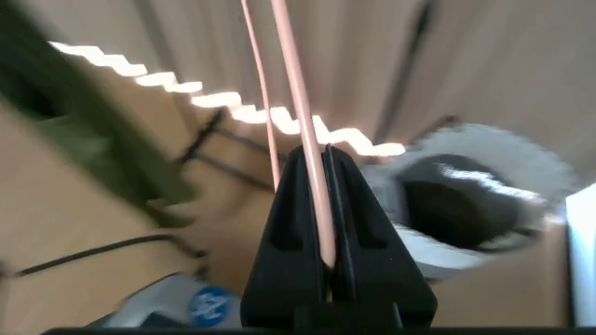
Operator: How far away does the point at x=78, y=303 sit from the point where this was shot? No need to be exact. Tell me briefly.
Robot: Estimated at 100cm.
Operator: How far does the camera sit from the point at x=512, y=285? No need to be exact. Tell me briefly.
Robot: The camera is 96cm from the point at x=512, y=285.
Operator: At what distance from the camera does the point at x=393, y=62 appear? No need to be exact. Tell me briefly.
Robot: That's 92cm.
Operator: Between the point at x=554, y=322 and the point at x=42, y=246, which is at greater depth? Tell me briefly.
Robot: Probably the point at x=42, y=246.
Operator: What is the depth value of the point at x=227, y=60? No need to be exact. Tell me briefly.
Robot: Estimated at 112cm.
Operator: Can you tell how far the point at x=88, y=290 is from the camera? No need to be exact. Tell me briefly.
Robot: Somewhere near 102cm.
